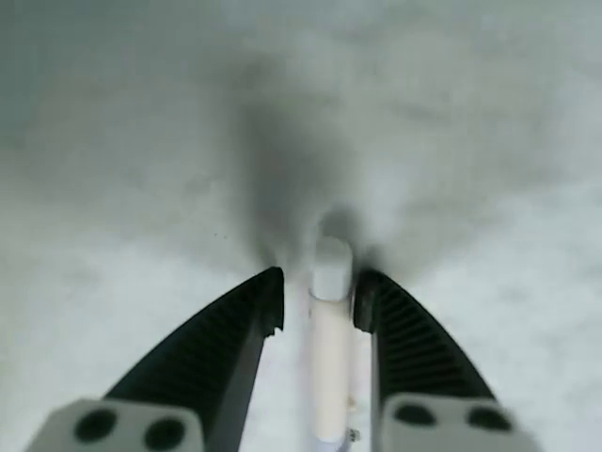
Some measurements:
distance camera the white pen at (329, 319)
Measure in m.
0.147 m
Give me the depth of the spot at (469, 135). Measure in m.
0.121 m
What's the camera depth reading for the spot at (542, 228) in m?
0.133 m
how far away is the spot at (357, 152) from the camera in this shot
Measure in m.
0.125 m
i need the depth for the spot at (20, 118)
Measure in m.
0.126 m
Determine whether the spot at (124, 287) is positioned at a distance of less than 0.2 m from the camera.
Yes
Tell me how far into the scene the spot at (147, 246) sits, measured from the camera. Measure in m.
0.144 m
